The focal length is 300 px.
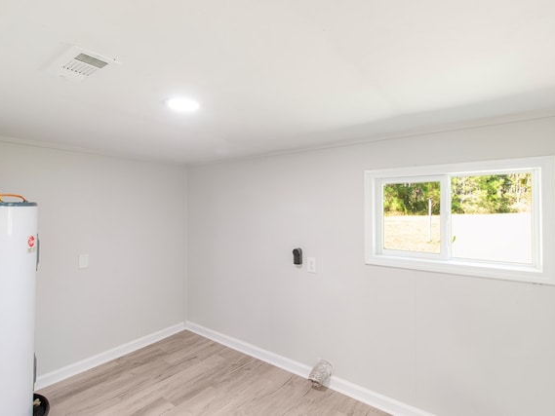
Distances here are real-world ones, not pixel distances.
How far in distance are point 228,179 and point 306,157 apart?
1.05m

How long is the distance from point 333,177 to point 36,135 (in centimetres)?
240

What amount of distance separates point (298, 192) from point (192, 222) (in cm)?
164

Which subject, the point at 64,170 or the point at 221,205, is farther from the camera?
the point at 221,205

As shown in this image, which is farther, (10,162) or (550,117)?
(10,162)

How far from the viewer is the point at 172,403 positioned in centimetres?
236

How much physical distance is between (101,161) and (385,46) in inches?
115

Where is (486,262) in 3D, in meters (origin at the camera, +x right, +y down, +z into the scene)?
(1.42, 0.37, 2.03)

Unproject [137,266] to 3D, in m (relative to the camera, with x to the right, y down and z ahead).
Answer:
(-1.57, 0.65, 3.32)

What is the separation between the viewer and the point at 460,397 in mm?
2012

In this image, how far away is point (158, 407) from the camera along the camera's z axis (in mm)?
2316

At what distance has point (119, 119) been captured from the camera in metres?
1.88

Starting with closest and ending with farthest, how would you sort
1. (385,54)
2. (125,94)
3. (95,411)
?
(385,54), (125,94), (95,411)

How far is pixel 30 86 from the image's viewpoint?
1.36 meters

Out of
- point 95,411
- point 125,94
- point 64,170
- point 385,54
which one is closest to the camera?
point 385,54

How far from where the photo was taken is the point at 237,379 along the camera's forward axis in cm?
271

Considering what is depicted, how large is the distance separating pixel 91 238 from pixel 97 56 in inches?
91.8

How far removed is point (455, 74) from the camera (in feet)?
4.17

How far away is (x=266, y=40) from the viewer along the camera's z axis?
3.28 ft

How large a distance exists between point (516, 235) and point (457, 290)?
52 centimetres

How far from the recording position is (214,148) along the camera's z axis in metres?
2.76

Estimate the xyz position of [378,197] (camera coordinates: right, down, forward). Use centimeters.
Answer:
(84, -9, 247)
